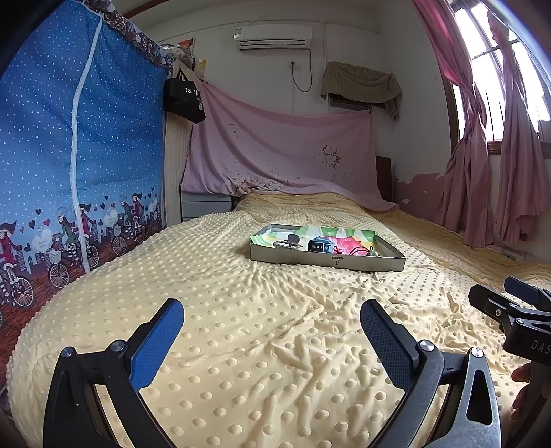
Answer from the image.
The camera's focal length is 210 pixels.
- the point at [260, 198] camera distance: 58.3 inches
- the point at [384, 350]–the point at [339, 307] distance: 8.8 inches
- lens-to-point at [339, 307] distance: 11.4 inches
- the point at [398, 225] distance from viewpoint: 47.5 inches
- the point at [319, 68] camera range: 63.0 inches
- the point at [429, 253] z-depth: 27.4 inches
